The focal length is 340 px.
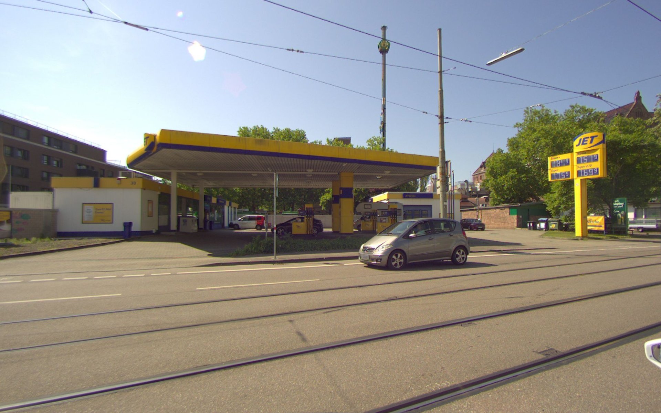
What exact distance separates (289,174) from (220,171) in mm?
5512

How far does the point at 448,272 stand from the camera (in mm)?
9634

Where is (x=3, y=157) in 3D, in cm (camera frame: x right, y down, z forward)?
(-5185, -784, 5334)

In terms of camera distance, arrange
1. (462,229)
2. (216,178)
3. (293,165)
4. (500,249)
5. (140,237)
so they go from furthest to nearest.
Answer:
(216,178)
(293,165)
(140,237)
(500,249)
(462,229)

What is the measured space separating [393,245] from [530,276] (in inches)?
149

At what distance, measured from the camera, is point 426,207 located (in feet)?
138

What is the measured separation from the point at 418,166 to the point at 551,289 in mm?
16267

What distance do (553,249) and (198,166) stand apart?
22117 millimetres

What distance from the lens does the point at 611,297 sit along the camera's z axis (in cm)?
638

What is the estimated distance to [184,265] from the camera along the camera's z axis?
1179 centimetres

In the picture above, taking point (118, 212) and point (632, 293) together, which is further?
point (118, 212)

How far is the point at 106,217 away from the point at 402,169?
65.4ft

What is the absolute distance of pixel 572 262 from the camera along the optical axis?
37.9 ft

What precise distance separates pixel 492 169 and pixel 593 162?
2976 centimetres

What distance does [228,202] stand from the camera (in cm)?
4621

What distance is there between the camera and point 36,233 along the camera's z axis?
19.4 metres

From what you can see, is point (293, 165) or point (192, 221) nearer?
point (293, 165)

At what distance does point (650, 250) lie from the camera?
1587 centimetres

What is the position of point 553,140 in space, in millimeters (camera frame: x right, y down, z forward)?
(31037, -9322, 47777)

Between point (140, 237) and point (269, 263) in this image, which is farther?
point (140, 237)

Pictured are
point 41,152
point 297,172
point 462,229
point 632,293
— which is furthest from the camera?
point 41,152

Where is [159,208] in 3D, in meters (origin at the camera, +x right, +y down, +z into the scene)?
(-12.54, -0.03, 24.44)

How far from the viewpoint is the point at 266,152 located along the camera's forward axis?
728 inches
